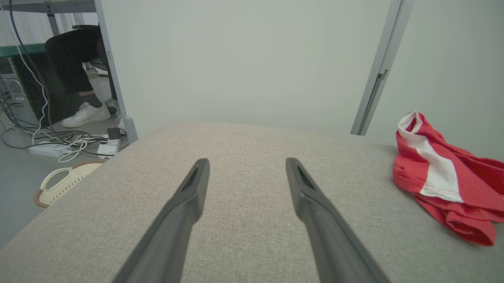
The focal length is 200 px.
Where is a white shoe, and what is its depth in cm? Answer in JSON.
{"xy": [85, 114], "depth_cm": 133.2}
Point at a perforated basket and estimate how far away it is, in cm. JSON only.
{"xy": [58, 185], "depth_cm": 69.5}
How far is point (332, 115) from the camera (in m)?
0.76
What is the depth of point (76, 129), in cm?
131.7
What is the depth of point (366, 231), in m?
0.23
